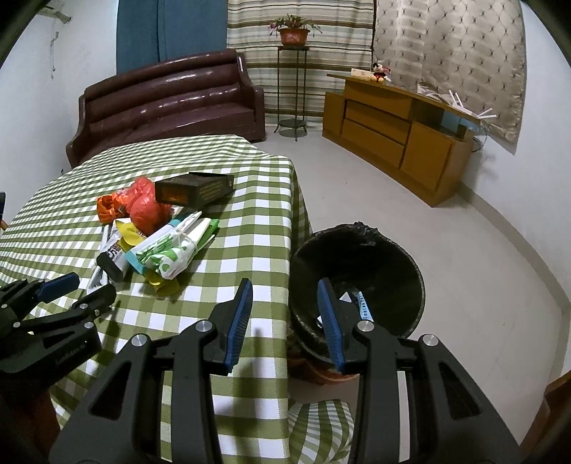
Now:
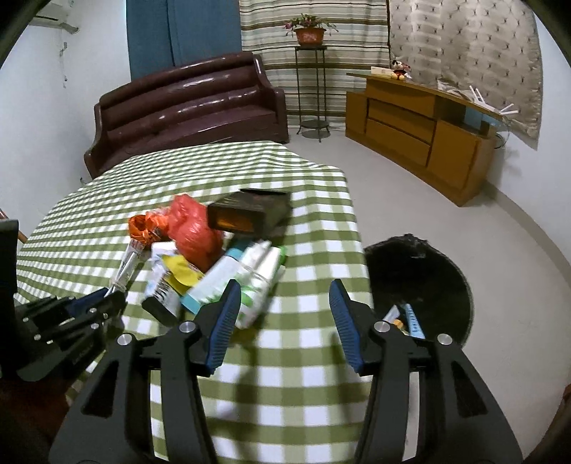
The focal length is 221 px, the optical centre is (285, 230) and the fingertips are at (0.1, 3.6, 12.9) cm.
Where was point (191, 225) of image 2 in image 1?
[142, 199]
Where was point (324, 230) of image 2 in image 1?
[256, 207]
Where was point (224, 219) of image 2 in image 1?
[168, 193]
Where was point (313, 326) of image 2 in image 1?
[230, 284]
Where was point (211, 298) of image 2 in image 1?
[144, 252]
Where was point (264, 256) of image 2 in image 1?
[195, 223]
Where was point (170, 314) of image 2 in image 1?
[118, 270]
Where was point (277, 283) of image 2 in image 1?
[206, 249]
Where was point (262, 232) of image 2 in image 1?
[195, 203]
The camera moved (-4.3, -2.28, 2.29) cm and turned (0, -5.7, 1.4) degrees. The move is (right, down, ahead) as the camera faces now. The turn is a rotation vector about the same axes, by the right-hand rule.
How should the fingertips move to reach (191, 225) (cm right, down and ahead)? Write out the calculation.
In image 1: (142, 199)
Lens distortion: too large to triangulate
Depth ~ 17.2 cm
Right of the camera ~ -7.9 cm
Down from the camera ~ -0.4 cm
From the fingertips = (right, down, depth) - fingertips = (-7.9, -0.4, 17.2) - (0.1, 3.6, 12.9) = (-8.0, -4.0, 4.3) cm
If I closed now, would that point be between the fingertips? no
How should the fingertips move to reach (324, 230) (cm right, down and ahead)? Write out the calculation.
In image 1: (256, 207)
Lens distortion: small
With the camera's turn undone = (256, 207) rotated by (0, 5.7, -1.4) degrees = (278, 208)
Shift in x = 278 - 324 = -46 px
Pixels from centre = 278 - 285 = -7 px
Depth = (focal length * move right - pixels from centre * move ahead) / shift = (221 * (-4.3) - (-7) * 2.29) / (-46) = (-950.3 - (-16.03)) / (-46) = -934.27 / (-46) = 20.3 cm
Right of the camera = (x - centre x) * depth / focal length = (324 - 285) * 20.3 / 221 = 3.6 cm
Down from the camera = (y - centre y) * depth / focal length = (230 - 230) * 20.3 / 221 = 0.0 cm
From the fingertips = (right, down, depth) - fingertips = (3.6, 0.0, 20.3) - (0.1, 3.6, 12.9) = (3.5, -3.6, 7.4) cm
If I closed now, would that point be between the fingertips? no
